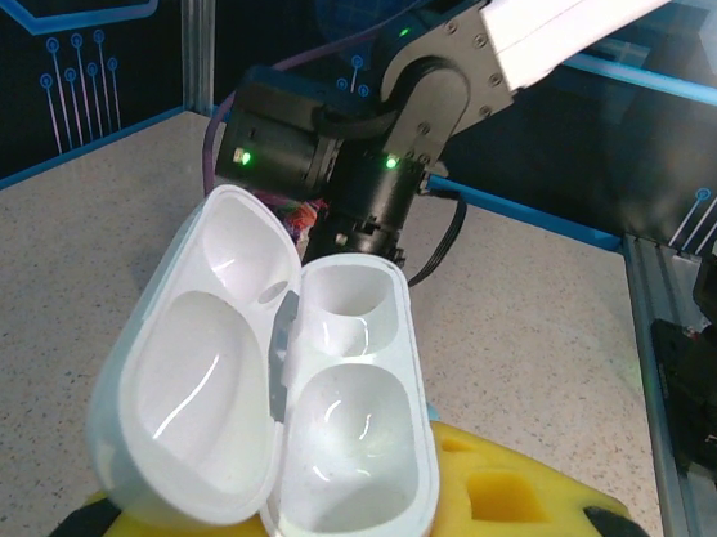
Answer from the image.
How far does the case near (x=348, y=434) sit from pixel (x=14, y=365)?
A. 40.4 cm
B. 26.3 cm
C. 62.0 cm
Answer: A
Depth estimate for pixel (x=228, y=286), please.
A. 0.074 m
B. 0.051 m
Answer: A
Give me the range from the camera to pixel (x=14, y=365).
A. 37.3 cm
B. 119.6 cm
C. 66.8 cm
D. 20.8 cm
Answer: A
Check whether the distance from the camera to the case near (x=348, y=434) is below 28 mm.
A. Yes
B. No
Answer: B
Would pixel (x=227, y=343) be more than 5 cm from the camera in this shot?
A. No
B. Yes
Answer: B
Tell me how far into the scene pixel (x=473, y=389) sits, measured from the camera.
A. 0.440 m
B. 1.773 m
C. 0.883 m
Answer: A
